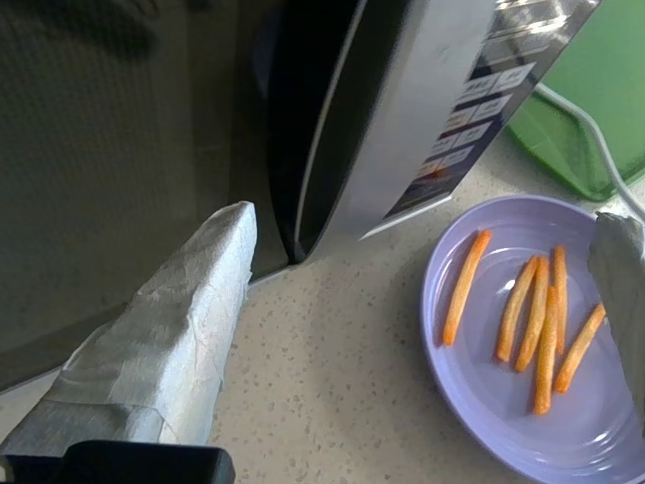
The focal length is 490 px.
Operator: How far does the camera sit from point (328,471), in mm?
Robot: 245 millimeters
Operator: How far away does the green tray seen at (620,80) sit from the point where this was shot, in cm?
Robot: 43.5 centimeters
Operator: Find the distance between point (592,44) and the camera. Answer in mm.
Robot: 446 millimeters
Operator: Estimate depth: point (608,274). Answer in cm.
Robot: 10.8 centimeters
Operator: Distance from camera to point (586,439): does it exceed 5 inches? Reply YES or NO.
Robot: YES
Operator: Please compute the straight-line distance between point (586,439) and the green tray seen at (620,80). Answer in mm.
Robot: 337 millimeters
